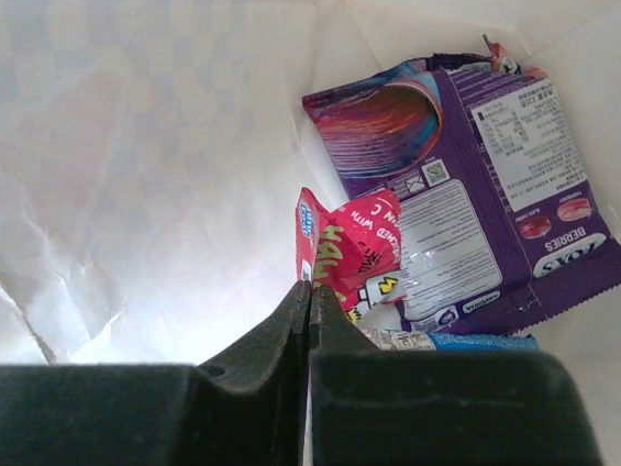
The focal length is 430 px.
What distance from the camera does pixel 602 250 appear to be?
0.772ft

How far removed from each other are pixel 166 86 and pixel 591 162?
23.6 cm

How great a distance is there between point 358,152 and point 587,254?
0.142m

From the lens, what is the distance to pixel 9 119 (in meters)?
0.206

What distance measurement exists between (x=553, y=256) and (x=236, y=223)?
17.1 cm

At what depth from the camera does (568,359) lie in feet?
0.908

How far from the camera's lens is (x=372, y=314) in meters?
0.242

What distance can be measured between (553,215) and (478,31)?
113mm

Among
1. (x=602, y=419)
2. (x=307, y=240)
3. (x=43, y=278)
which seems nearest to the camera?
(x=307, y=240)

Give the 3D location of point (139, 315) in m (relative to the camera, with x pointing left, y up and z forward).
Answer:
(0.079, -0.039, 0.203)

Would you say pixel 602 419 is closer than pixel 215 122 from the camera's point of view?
No

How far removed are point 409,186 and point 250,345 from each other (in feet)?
0.530

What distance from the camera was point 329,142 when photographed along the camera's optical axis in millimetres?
239

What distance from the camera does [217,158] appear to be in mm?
229

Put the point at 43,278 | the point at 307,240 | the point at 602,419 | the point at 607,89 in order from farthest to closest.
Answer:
the point at 602,419
the point at 607,89
the point at 43,278
the point at 307,240

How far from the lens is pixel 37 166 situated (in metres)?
0.206

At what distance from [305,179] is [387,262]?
0.259ft

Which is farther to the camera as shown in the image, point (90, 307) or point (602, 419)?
point (602, 419)

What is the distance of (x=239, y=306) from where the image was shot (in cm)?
21.2

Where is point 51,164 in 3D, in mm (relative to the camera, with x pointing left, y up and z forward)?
(122, 32, 207)

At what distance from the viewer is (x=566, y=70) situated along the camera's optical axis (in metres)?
0.230

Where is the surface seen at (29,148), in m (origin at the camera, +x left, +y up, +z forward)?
(0.131, 0.039, 0.206)

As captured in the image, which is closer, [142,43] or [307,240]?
[307,240]
